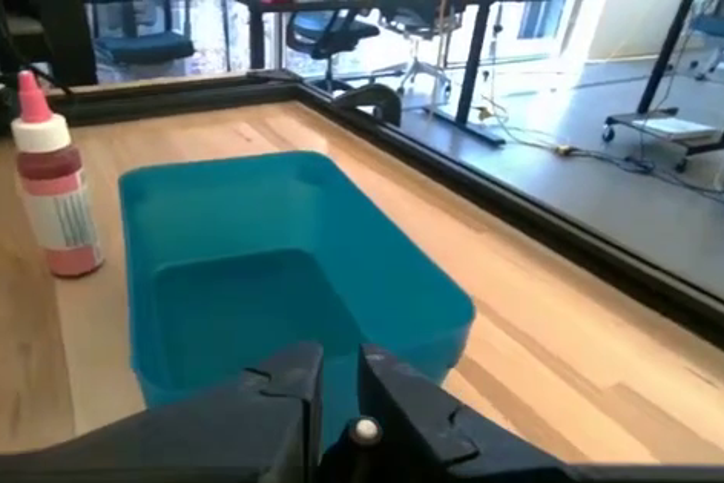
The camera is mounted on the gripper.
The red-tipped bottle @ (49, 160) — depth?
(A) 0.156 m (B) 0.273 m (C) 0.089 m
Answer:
(B)
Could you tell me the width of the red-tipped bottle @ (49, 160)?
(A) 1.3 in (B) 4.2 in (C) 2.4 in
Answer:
(A)
